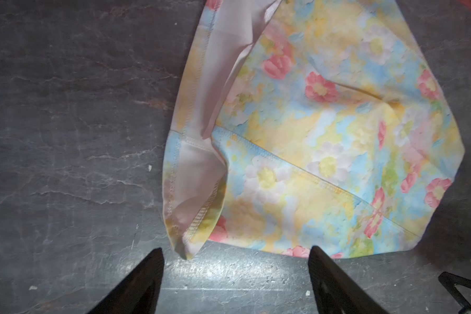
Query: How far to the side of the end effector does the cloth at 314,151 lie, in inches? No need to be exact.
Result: right 3 inches
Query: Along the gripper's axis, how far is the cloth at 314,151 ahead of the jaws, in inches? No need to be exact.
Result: 4 inches
